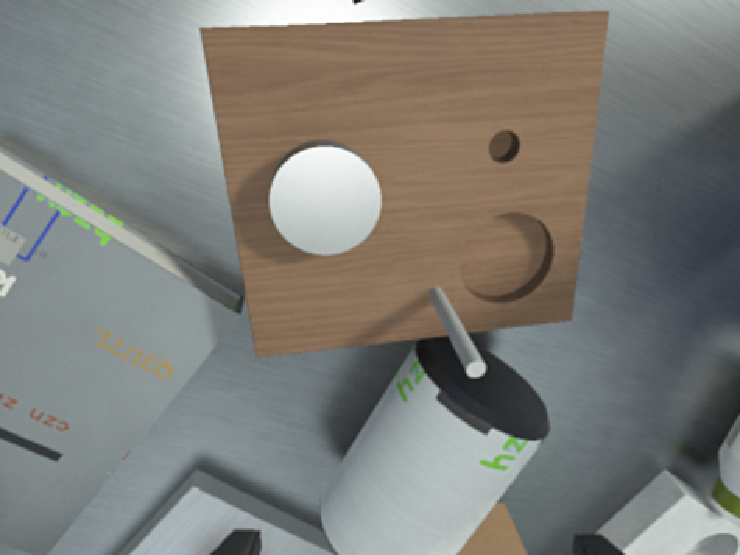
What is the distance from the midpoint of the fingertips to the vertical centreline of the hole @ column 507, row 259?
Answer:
69 mm
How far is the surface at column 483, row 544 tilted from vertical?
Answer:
0 degrees
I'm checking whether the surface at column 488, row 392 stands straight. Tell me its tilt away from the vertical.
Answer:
0 degrees
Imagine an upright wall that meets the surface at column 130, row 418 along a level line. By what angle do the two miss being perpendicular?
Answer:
0 degrees
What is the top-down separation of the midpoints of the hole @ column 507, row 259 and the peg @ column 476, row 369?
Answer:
34 mm
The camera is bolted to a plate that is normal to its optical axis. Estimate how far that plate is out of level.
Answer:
25 degrees
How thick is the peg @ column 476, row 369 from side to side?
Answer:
6 mm
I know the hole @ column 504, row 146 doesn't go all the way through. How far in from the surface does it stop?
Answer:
9 mm
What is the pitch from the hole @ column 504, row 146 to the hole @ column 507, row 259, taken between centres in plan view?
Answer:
48 mm
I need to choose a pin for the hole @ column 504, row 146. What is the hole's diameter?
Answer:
13 mm
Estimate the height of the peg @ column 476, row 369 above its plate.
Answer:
58 mm
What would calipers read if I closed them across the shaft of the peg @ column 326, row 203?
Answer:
40 mm
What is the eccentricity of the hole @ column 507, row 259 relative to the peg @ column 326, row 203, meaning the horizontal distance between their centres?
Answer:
83 mm
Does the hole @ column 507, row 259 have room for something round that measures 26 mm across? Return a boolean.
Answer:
true
